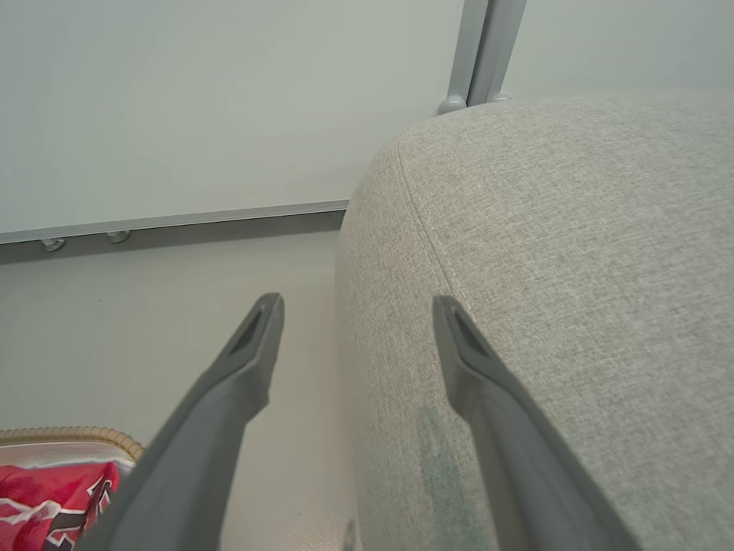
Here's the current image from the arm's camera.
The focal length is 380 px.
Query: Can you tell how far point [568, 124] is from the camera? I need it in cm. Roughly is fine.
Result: 23 centimetres
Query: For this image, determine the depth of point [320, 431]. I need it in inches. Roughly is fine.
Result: 18 inches
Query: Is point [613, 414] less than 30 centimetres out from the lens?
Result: yes
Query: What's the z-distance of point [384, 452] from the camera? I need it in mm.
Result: 177 millimetres
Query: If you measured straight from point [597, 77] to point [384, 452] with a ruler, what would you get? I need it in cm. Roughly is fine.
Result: 63 centimetres
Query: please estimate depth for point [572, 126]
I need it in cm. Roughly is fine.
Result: 23 centimetres
